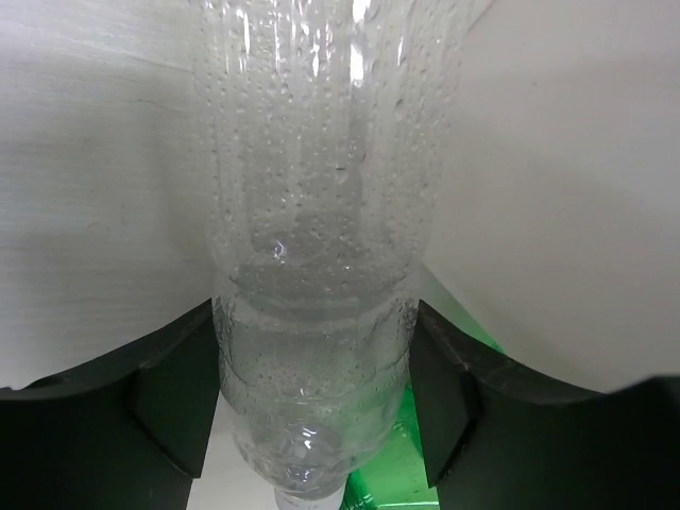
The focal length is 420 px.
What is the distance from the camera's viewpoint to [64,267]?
12.4 cm

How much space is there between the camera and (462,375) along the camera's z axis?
0.081 meters

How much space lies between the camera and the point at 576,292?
0.830 ft

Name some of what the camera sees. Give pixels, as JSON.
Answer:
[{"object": "clear bottle", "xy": [313, 190]}]

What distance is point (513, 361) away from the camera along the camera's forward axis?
0.087 metres

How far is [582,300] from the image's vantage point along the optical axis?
26.0cm

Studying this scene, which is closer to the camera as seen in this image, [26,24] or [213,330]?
[26,24]

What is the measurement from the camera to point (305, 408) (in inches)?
4.84

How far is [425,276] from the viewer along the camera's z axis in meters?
0.189

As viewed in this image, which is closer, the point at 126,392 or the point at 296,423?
the point at 126,392

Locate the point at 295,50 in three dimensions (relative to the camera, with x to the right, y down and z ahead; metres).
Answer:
(-0.009, -0.054, 0.107)

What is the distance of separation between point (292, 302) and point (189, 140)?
5.7 cm

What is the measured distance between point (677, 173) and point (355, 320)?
232mm

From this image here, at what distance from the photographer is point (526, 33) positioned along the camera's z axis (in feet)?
0.500

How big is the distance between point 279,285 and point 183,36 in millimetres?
71

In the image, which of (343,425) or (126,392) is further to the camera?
(343,425)

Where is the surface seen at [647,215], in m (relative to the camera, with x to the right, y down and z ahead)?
(0.185, -0.026, 0.241)

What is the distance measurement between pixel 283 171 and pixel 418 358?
0.067m
